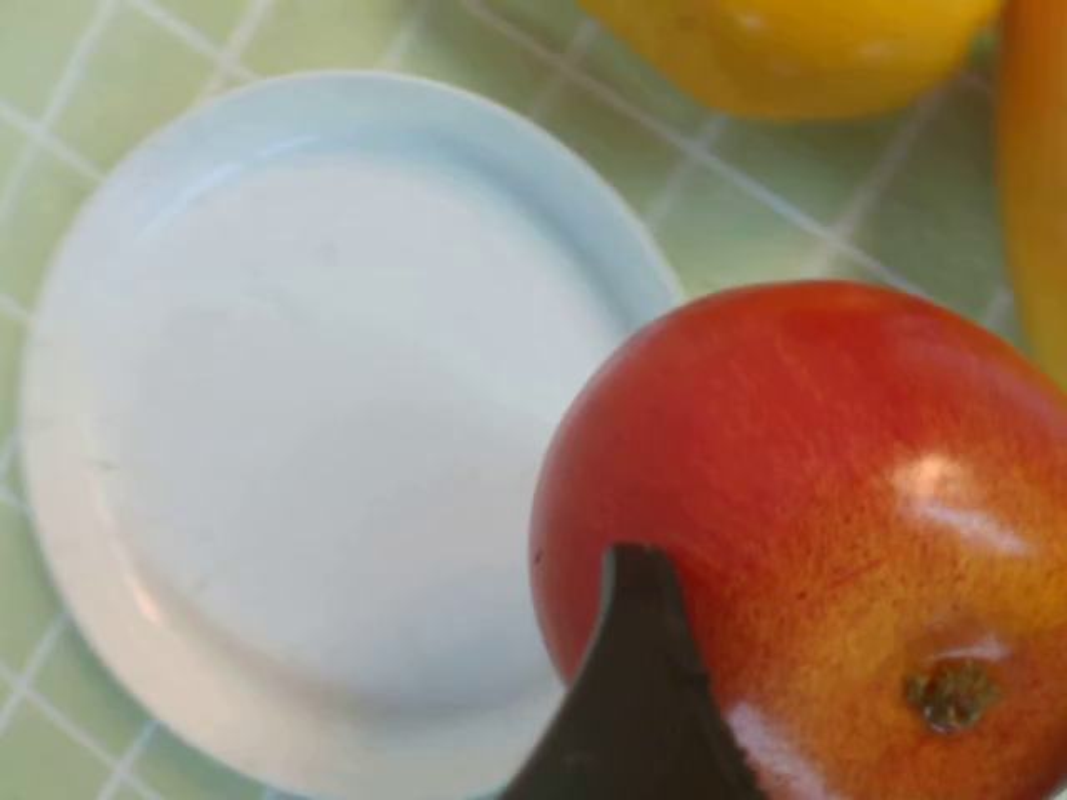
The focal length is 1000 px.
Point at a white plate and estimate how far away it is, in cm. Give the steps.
Location: (302, 419)
Edge pixels: (218, 760), (425, 81)
Apparent size = sqrt((425 - 218)^2 + (760 - 81)^2) = 710 px
Physical size ≈ 18.6 cm
Depth = focal length * physical size / apparent size = 1000 * 18.6 / 710 = 26.2 cm
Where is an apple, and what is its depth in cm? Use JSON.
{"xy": [801, 502], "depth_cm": 11.4}
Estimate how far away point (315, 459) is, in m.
0.282
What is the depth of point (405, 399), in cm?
27.5
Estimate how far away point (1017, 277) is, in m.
0.227
